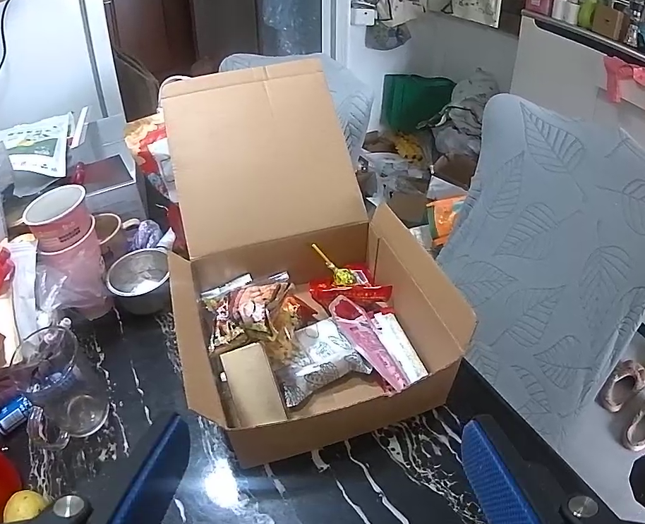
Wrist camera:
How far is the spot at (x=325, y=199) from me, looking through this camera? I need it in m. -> approx. 0.551 m
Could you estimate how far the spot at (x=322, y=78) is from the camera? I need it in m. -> approx. 0.581 m
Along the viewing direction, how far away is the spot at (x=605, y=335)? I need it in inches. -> approx. 23.8 in
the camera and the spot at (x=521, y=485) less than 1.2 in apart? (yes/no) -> no
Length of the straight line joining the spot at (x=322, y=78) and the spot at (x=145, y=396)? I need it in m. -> approx. 0.481 m
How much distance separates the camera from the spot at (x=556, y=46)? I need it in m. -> approx. 1.325 m
